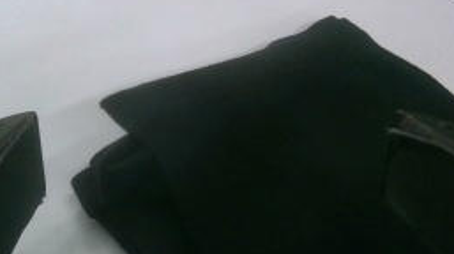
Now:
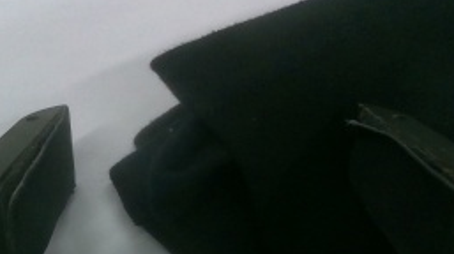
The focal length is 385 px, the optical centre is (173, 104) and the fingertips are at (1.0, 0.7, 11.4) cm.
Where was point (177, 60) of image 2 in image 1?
[121, 101]
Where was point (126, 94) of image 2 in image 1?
[82, 126]
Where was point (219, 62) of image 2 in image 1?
[153, 104]
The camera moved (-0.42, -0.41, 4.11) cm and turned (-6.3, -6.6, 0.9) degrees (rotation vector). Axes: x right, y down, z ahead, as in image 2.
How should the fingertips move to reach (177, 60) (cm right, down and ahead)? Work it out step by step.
Match in image 1: (121, 101)
Lens distortion: small
Corrected for the turn = (121, 101) rotated by (6.3, 6.6, -0.9) degrees = (165, 59)
Disparity in x = 165 - 177 = -12 px
Pixels from centre = 165 - 173 = -8 px
Depth = (focal length × move right - pixels from centre × move ahead) / disparity = (385 × (-0.42) - (-8) × 4.11) / (-12) = (-161.7 - (-32.88)) / (-12) = -128.82 / (-12) = 10.7 cm
Right of the camera = (x - centre x) × depth / focal length = (177 - 173) × 10.7 / 385 = 0.1 cm
Down from the camera = (y - centre y) × depth / focal length = (60 - 104) × 10.7 / 385 = -1.2 cm
From the fingertips = (right, down, depth) - fingertips = (0.1, -1.2, 10.7) - (1.0, 0.7, 11.4) = (-0.9, -1.9, -0.7) cm
If I closed now, would that point be between the fingertips? no
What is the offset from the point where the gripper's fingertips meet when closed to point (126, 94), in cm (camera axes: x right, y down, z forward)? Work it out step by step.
Match in image 1: (82, 126)
Lens distortion: small
Corrected for the turn = (82, 126) rotated by (6.3, 6.6, -0.9) degrees = (128, 85)
Disparity in y = 85 - 94 = -9 px, too small to triangulate
Estimated depth ≈ 12.2 cm
Right of the camera = (x - centre x) × depth / focal length = (126 - 173) × 12.2 / 385 = -1.5 cm
Down from the camera = (y - centre y) × depth / focal length = (94 - 104) × 12.2 / 385 = -0.3 cm
From the fingertips = (right, down, depth) - fingertips = (-1.5, -0.3, 12.2) - (1.0, 0.7, 11.4) = (-2.5, -1.0, 0.8) cm
If I closed now, would that point be between the fingertips? maybe
